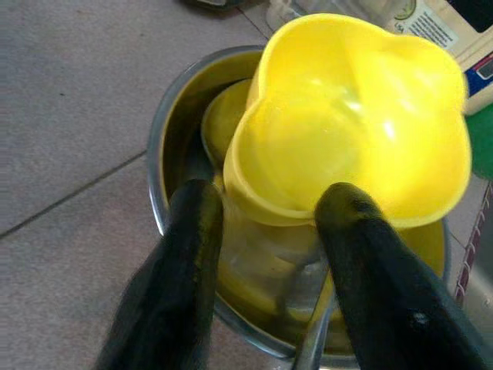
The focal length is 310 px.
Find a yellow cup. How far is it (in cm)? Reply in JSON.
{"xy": [355, 103], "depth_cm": 16.8}
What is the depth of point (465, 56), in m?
0.216
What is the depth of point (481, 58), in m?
0.212
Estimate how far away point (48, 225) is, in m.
0.126
